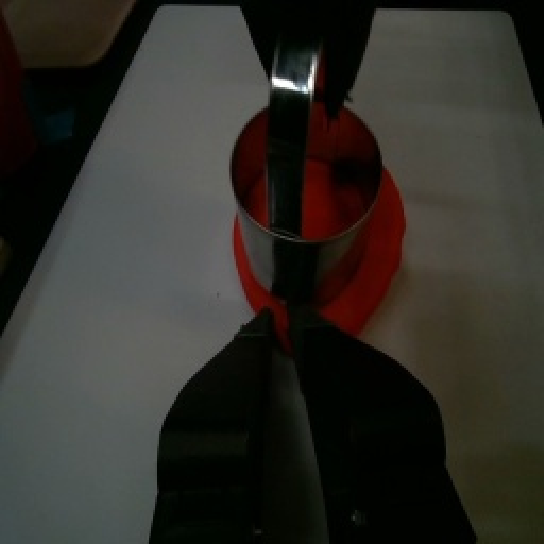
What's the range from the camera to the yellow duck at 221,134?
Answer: Not found
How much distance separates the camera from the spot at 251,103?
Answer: 213 mm
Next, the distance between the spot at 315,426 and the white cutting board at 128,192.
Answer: 145 mm
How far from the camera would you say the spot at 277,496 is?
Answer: 122 mm
